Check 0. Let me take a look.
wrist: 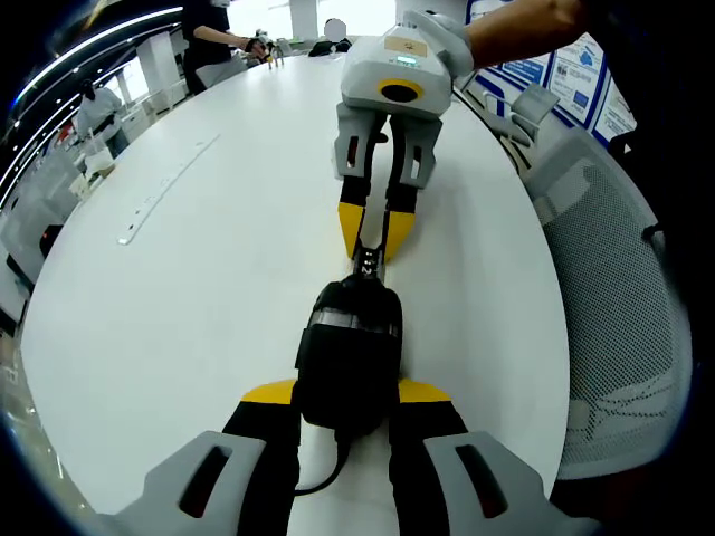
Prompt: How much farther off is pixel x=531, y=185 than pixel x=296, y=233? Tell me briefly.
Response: That's about 5.7cm.

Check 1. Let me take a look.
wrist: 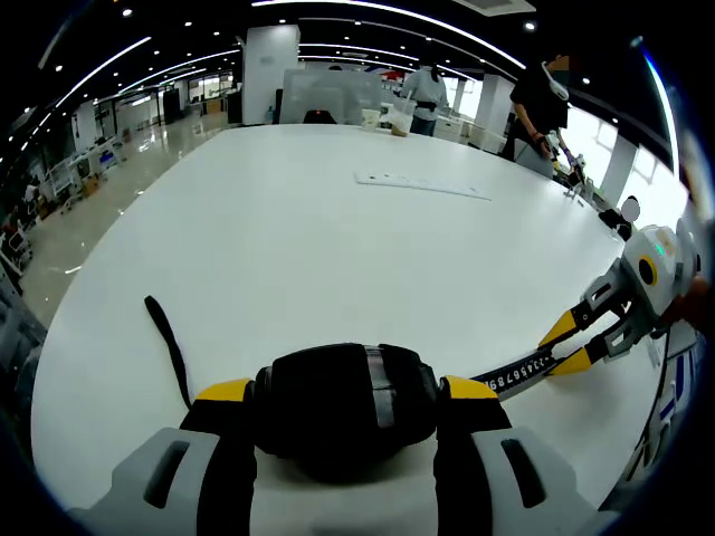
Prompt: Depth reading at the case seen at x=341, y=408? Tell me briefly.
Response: Somewhere near 6.8cm.

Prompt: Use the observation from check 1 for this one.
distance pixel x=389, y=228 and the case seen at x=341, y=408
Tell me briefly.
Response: Straight line: 25.6cm.

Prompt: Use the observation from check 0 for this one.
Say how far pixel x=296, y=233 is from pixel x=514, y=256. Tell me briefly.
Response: 24.5cm

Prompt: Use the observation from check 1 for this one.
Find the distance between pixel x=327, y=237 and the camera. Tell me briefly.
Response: Depth: 27.1cm.

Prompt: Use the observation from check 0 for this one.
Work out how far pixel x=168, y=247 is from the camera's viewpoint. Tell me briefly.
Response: 23.0cm or so.

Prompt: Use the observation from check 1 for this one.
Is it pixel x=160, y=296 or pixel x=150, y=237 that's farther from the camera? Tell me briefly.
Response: Pixel x=150, y=237 is the farther one.

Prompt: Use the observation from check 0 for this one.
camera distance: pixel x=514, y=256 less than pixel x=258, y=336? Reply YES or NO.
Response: NO.

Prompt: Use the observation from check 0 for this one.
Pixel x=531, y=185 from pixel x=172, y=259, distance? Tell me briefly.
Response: Just about 53.5cm.

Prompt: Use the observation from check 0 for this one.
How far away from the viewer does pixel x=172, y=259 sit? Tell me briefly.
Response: I'd estimate 22.1cm.

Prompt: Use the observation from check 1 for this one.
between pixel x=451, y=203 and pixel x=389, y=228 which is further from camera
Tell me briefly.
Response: I'd go with pixel x=451, y=203.

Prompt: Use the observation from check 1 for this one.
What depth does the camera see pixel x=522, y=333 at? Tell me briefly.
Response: Close to 19.6cm.

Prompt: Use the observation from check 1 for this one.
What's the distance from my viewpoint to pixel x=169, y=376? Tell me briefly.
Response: The camera is 12.8cm from pixel x=169, y=376.

